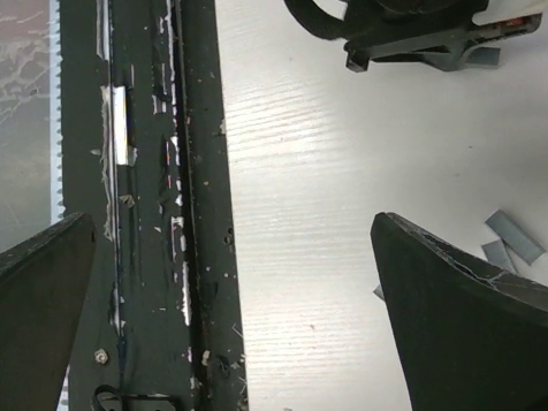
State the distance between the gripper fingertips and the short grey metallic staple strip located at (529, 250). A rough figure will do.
About 24 cm straight-line.

